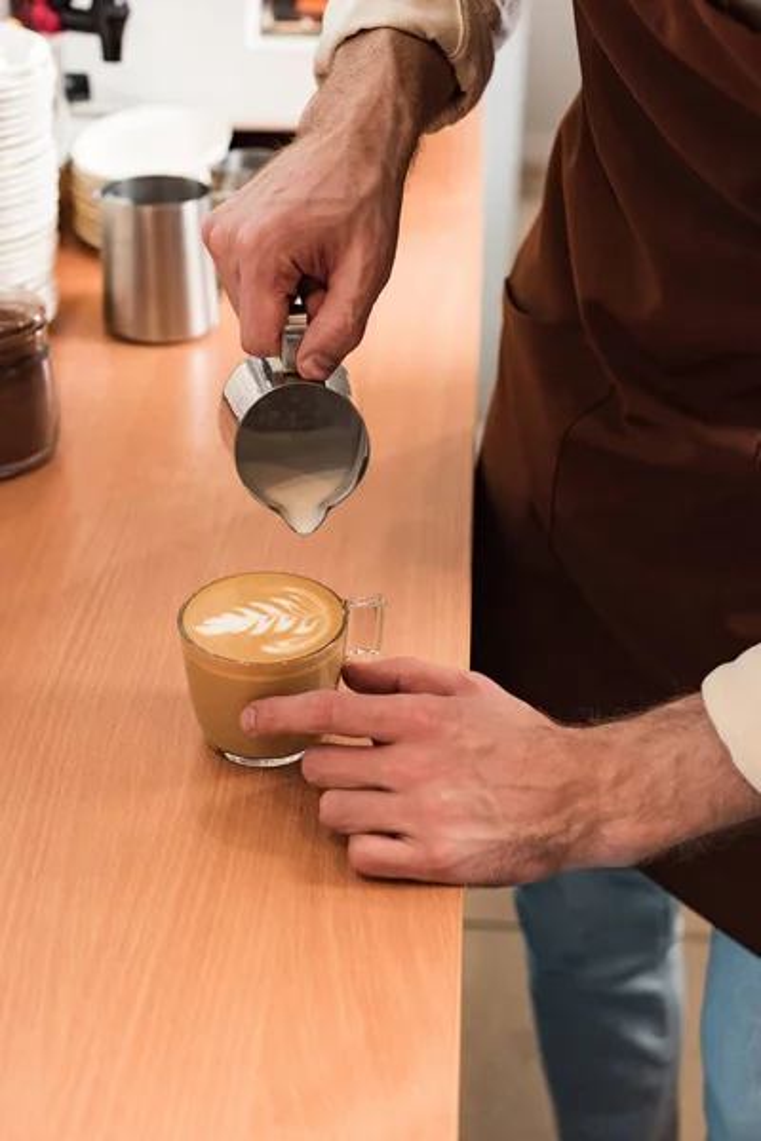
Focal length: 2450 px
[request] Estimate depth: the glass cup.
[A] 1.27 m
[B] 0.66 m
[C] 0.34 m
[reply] A
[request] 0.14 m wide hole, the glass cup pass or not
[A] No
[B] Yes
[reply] B
